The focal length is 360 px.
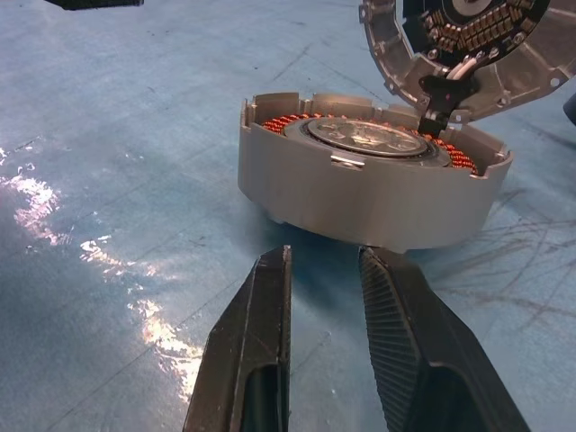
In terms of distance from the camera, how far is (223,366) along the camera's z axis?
2.41 inches

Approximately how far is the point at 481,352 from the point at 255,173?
0.264 ft

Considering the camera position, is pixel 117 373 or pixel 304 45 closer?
pixel 117 373

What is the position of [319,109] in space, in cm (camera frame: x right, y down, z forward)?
(1.5, -4.9, 16.0)

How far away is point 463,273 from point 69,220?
162 millimetres

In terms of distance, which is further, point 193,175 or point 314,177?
point 193,175

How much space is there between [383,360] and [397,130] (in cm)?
9.8

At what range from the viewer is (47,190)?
16.1 centimetres

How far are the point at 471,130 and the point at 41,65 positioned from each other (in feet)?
0.890

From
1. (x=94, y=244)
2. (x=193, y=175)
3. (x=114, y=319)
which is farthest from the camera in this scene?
(x=193, y=175)

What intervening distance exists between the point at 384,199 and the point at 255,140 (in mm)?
44

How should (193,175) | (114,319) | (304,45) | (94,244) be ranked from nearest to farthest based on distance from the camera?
(114,319) → (94,244) → (193,175) → (304,45)

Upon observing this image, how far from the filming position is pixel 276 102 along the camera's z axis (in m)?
0.150

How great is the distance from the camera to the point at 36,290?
5.01 inches

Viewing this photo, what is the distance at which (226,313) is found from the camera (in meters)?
0.072

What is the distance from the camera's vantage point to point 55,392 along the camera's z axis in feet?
0.342

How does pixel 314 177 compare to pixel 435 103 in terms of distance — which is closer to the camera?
pixel 314 177

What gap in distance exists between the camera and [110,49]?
0.258 meters

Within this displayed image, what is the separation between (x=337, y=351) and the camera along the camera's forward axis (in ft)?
0.372

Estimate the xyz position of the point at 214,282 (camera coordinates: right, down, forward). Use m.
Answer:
(-0.026, 0.024, 0.132)

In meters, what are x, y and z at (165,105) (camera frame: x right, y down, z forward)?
(-0.072, -0.066, 0.210)

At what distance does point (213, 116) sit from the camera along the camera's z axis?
0.203 meters

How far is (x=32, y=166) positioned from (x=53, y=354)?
10.4 centimetres
